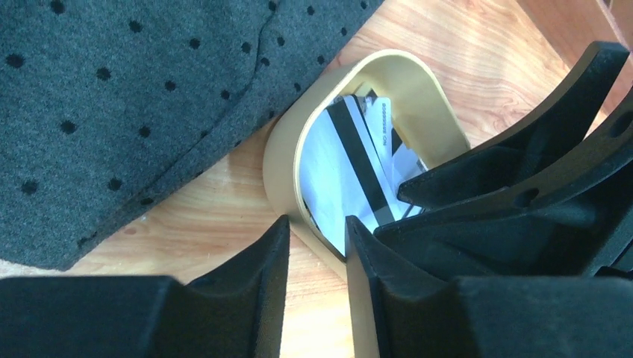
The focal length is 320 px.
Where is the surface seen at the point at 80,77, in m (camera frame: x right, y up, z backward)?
(-0.080, 0.035, -0.105)

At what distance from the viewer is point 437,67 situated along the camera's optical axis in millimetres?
230

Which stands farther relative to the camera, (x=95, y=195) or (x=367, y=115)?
(x=367, y=115)

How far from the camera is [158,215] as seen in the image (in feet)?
0.46

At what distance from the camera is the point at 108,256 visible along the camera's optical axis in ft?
0.43

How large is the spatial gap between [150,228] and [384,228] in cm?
10.7

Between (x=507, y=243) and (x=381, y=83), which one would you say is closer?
(x=507, y=243)

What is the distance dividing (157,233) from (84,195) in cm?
4.0

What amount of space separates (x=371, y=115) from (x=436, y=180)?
0.05 m

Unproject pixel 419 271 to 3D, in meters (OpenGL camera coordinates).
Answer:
(0.026, -0.023, -0.085)

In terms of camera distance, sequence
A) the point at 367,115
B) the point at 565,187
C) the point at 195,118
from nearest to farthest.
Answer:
the point at 565,187 < the point at 195,118 < the point at 367,115

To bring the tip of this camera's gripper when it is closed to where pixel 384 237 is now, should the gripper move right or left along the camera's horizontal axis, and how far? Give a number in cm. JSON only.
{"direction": "right", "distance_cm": 3.1}

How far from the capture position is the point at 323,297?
0.19 m

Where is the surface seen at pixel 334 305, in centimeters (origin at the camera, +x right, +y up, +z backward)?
(0.7, -7.5, -19.7)

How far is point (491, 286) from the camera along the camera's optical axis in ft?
0.11

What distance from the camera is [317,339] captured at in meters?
0.19

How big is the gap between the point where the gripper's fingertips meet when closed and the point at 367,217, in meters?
0.04

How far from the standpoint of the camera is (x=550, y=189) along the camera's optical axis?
0.333 feet

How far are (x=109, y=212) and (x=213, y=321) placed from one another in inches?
3.30

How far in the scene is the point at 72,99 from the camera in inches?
4.09

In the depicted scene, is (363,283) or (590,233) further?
(590,233)

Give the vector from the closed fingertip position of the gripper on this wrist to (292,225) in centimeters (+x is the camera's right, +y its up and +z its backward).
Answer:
(-1.4, -0.2, -0.4)

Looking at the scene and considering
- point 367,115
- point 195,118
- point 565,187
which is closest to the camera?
point 565,187

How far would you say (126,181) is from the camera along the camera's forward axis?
0.11 meters

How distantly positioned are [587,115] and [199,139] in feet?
0.54

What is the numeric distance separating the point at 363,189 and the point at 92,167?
125mm

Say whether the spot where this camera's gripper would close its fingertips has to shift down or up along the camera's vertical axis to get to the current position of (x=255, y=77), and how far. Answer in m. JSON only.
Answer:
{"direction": "up", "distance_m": 0.063}
